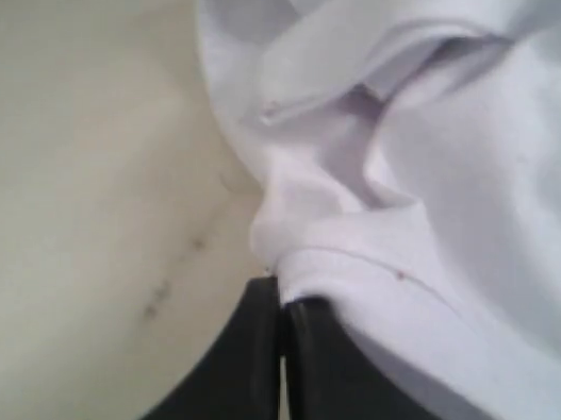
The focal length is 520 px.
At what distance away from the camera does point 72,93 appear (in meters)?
0.199

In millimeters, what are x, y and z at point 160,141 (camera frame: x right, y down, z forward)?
(-43, -25, 187)

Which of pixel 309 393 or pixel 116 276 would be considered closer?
pixel 309 393

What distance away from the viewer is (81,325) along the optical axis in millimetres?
182

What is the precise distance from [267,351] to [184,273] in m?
0.095

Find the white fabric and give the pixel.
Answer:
(342, 266)

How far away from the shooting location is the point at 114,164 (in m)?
0.190

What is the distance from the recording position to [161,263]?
179 millimetres

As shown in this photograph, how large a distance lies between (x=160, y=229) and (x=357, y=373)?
11.6 cm

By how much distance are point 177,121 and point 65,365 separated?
9.1cm

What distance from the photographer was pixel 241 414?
69 mm

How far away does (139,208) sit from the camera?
0.605 feet

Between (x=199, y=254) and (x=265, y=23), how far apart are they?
8.5 cm

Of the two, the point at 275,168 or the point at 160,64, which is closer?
the point at 275,168

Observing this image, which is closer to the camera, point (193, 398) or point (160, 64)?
point (193, 398)

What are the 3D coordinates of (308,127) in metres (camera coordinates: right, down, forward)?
(0.009, -0.026, 0.164)

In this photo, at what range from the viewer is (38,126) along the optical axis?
0.200 m

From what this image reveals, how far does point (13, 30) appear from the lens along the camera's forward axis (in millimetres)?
210
